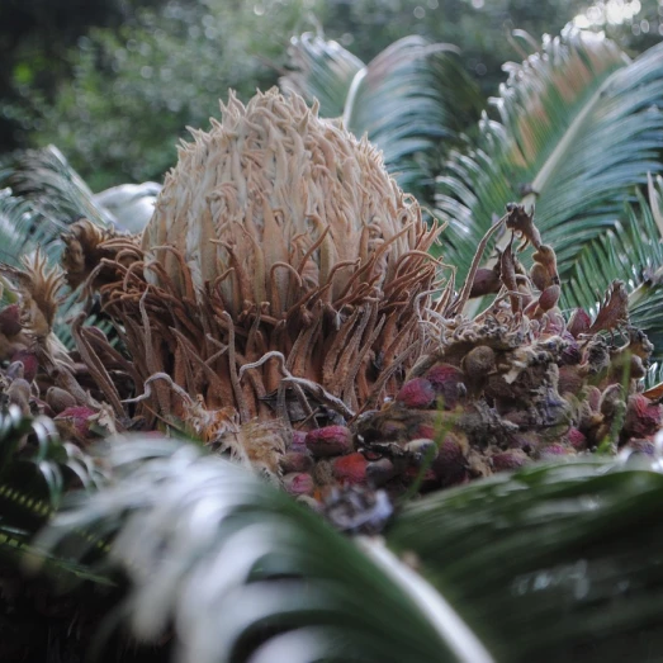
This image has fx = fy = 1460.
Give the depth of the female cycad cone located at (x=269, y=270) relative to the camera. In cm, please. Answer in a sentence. The female cycad cone located at (x=269, y=270) is at a depth of 117.6 cm.
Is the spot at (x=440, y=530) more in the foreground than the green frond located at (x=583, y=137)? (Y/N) Y
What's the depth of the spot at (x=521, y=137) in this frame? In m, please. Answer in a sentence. The camera is separated from the spot at (x=521, y=137) by 1.634 m.
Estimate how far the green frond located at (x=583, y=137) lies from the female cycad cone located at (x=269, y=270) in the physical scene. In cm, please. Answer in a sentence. Taking depth into account, the female cycad cone located at (x=269, y=270) and the green frond located at (x=583, y=137) are 57.5 cm apart.
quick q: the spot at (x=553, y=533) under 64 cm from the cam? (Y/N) N
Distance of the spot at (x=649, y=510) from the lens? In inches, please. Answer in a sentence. The spot at (x=649, y=510) lies at roughly 33.9 in from the camera.
